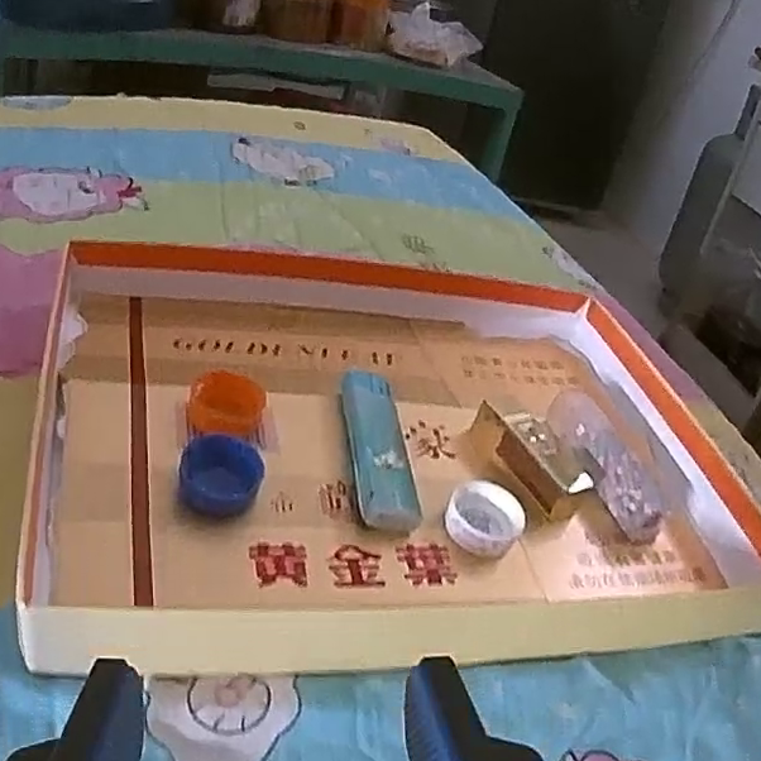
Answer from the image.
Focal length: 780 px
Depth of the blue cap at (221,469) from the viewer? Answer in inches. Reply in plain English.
Looking through the camera, the blue cap at (221,469) is about 11.5 in away.
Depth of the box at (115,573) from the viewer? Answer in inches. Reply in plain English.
Looking through the camera, the box at (115,573) is about 10.0 in away.
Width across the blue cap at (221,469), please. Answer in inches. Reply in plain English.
Width-wise, the blue cap at (221,469) comes in at 1.2 in.
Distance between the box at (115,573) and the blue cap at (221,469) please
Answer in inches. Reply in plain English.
The distance of the box at (115,573) from the blue cap at (221,469) is about 2.4 in.
